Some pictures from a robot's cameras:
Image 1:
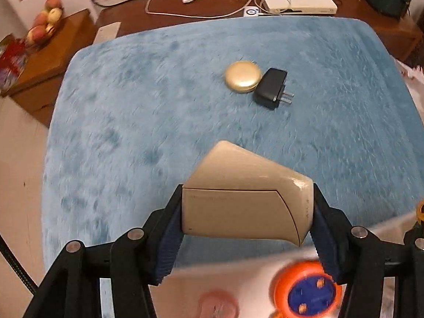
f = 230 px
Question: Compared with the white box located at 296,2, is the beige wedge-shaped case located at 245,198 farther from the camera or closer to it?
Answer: closer

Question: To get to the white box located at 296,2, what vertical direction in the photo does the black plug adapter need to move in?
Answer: up

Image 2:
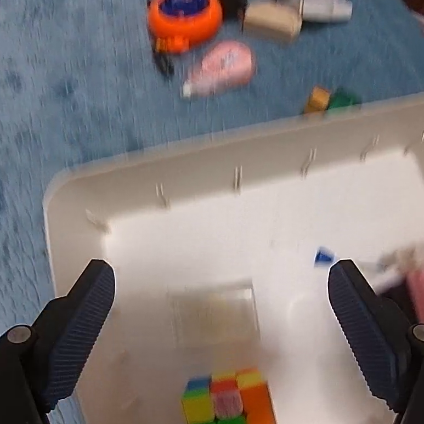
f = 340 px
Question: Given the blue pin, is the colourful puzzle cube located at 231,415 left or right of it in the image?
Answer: left

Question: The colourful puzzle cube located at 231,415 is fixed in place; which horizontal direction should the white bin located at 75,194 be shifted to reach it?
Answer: right

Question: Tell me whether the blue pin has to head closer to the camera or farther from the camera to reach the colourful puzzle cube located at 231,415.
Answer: closer

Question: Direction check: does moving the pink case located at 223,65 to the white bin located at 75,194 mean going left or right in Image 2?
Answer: left

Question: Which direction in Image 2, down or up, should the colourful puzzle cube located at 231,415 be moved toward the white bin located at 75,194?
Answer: up

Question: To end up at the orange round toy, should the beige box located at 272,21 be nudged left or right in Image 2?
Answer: left

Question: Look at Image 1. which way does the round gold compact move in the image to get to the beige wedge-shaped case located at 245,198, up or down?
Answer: down

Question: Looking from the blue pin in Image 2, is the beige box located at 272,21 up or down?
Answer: up

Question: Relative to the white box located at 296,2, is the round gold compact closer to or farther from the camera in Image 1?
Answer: closer

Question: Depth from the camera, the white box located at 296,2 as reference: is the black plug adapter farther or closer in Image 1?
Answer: closer

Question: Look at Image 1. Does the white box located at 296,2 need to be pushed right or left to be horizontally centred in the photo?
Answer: left

